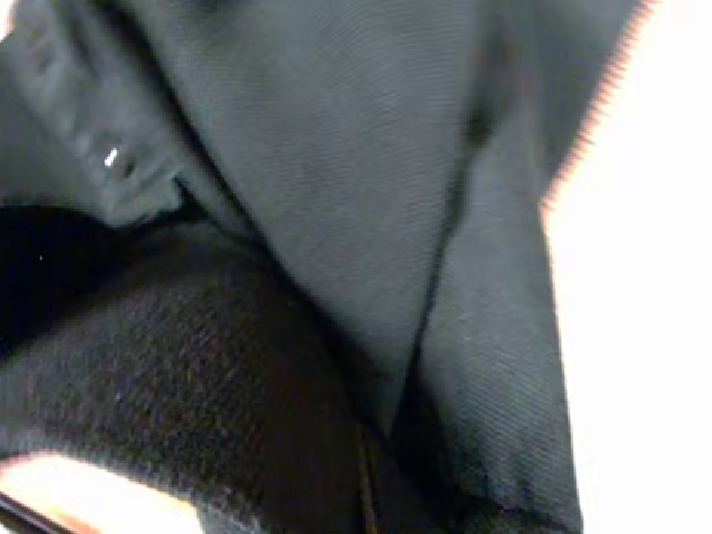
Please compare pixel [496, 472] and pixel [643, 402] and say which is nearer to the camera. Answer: Pixel [496, 472].
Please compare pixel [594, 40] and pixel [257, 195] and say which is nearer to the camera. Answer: Pixel [594, 40].
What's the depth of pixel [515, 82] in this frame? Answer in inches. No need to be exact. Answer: 6 inches.
